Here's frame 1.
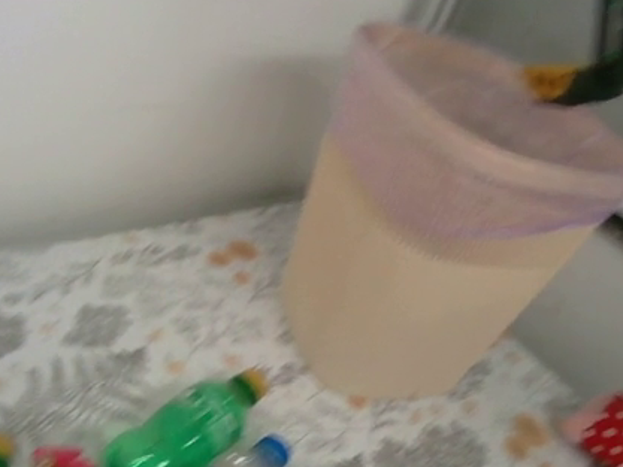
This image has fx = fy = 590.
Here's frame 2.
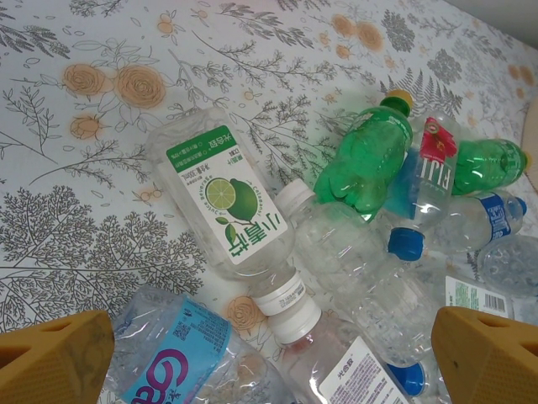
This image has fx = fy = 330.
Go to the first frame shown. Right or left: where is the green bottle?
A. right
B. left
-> B.
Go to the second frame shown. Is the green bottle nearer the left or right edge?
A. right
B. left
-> A.
